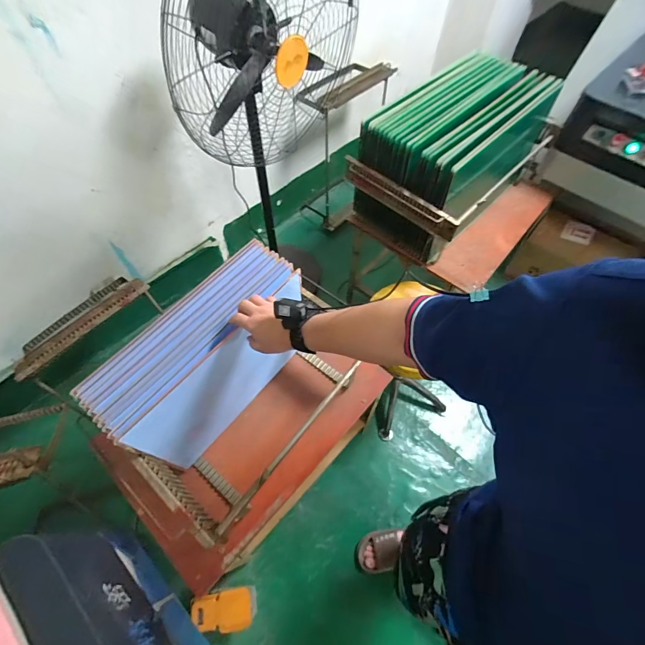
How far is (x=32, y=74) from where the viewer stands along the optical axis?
83.9 cm

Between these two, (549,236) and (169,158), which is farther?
(549,236)

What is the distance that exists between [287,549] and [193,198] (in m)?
1.363

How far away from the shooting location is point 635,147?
105.6 cm

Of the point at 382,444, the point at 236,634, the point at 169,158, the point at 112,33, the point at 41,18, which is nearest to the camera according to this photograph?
the point at 41,18

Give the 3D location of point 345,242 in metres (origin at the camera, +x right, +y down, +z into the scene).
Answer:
(0.124, -0.426, 1.843)

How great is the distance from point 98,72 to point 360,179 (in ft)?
2.560

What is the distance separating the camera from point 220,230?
160.6 cm

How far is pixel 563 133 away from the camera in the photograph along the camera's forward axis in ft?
3.683

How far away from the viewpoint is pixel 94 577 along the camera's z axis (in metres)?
0.534

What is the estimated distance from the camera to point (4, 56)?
0.790 metres

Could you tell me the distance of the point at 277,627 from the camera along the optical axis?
107.5 cm

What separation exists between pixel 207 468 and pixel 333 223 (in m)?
1.414

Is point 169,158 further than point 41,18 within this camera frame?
Yes

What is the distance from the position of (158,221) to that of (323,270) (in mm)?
821

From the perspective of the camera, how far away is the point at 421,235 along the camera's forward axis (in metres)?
1.172

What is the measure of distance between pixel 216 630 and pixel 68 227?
1.311 m

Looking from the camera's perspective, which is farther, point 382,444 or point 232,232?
point 232,232

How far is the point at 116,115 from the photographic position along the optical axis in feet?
3.337

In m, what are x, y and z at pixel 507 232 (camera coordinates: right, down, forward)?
(0.637, -0.310, 1.186)

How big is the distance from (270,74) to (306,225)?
115.7 cm

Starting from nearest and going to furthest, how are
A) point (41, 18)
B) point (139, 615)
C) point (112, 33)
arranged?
point (139, 615) < point (41, 18) < point (112, 33)

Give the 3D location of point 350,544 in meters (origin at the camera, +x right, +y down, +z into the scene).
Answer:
(0.097, 0.783, 1.213)
